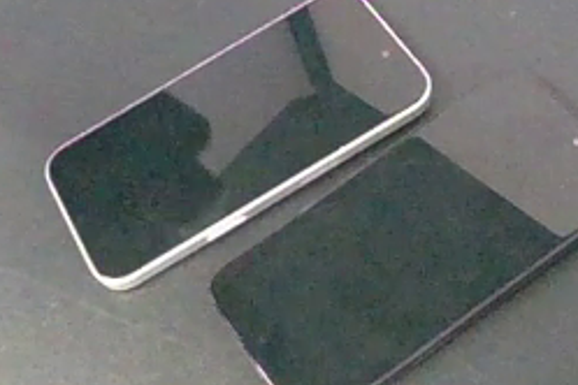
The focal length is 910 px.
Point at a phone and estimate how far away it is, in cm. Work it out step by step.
Pixel: (323, 82)
Opposite edges: (72, 232), (397, 38)
Span in pixels = √((397 - 72)² + (232 - 38)²) = 378 px
True span ≈ 14.7 cm
Distance = focal length × true span / span in pixels = 910 × 14.7 / 378 = 35.4 cm
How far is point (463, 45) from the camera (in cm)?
36.0
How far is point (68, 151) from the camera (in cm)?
36.6
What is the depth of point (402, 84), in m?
0.348
